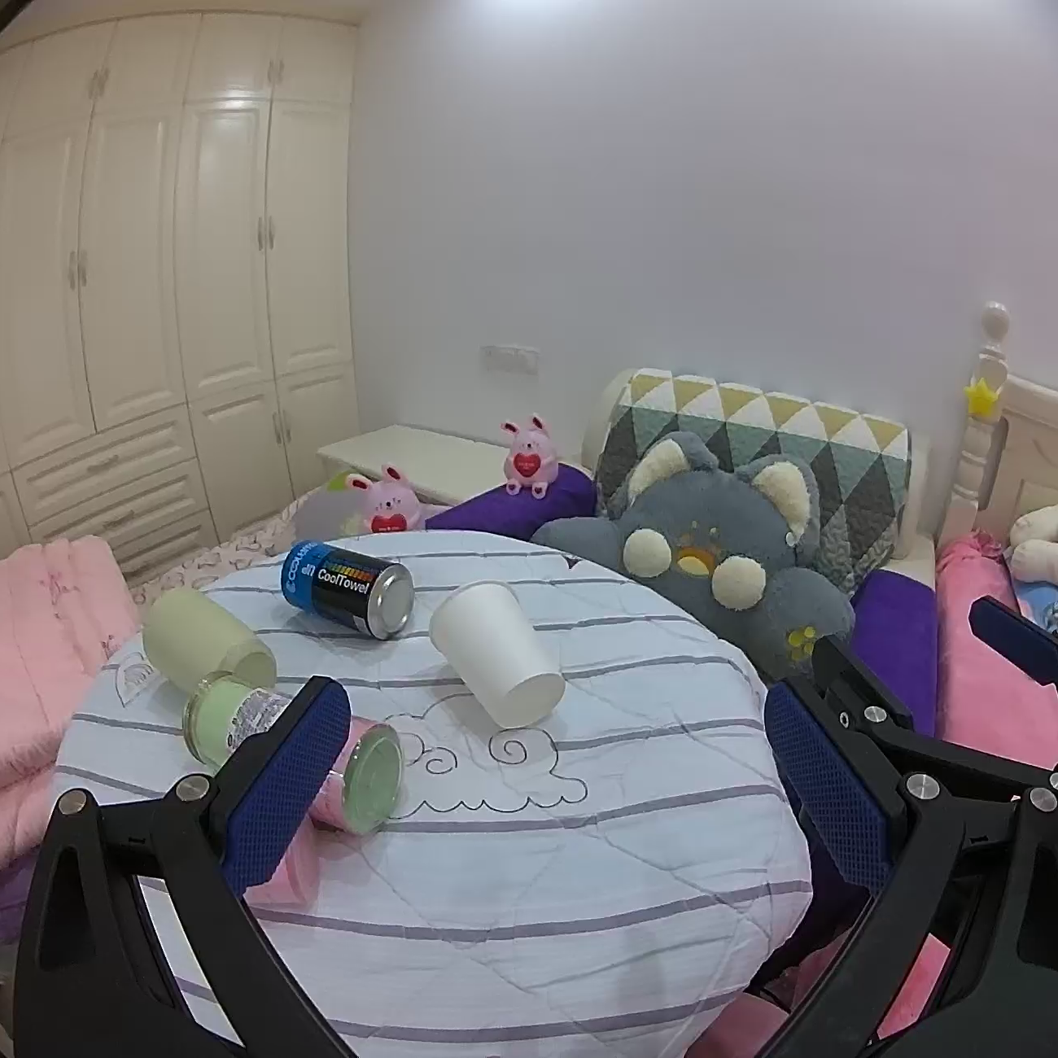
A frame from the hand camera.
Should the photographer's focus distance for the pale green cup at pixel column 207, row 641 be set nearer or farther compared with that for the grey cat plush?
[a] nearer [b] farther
[a]
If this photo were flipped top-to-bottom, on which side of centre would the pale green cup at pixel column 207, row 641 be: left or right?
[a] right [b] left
[b]
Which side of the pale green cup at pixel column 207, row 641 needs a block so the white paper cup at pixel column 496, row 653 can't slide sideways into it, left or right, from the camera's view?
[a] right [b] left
[a]
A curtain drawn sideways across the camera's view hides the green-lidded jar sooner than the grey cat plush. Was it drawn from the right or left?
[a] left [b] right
[a]
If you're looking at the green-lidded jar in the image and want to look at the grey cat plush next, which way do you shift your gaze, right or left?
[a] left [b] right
[b]
